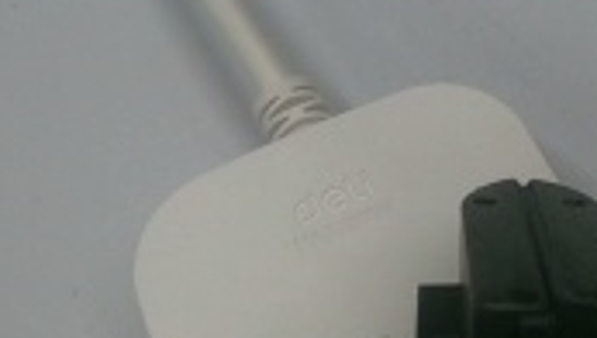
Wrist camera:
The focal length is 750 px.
ok so the surface at column 212, row 246 and the surface at column 270, row 22, which one is further away from the camera in this shot
a. the surface at column 270, row 22
b. the surface at column 212, row 246
a.
Find which of the surface at column 222, row 250 and the surface at column 60, row 22 lies farther from the camera.
a. the surface at column 60, row 22
b. the surface at column 222, row 250
a.
Which one is closer to the lens, the surface at column 25, row 39 or the surface at column 481, row 98, in this image?
a. the surface at column 25, row 39
b. the surface at column 481, row 98
b.
the depth at the surface at column 405, row 194?
a. 5 inches
b. 2 inches
a.
distance from the surface at column 481, row 98 to the surface at column 25, row 39?
a. 7 inches
b. 4 inches
b.
From the surface at column 405, row 194, how far is the surface at column 270, row 22?
a. 6 inches
b. 3 inches
b.
